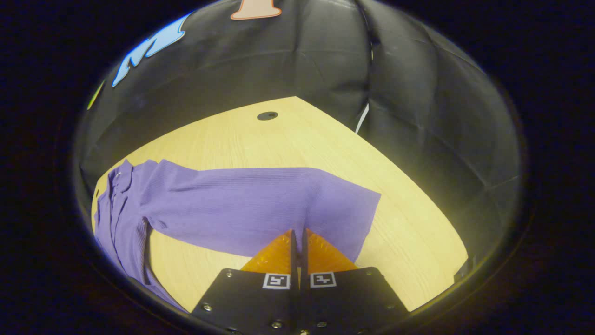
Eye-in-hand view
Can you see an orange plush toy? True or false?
false
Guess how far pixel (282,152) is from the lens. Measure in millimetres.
246 mm
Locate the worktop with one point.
(288,135)
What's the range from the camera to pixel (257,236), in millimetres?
145 mm
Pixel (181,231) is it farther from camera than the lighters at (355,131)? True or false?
not in frame
